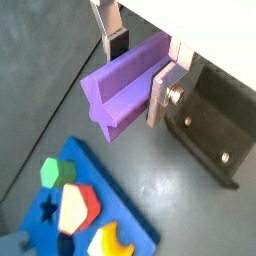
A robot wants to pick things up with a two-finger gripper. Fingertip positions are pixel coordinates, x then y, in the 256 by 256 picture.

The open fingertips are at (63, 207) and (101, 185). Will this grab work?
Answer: Yes

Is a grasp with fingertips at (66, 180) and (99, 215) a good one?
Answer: No

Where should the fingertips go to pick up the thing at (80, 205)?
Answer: [[82, 173], [87, 237]]

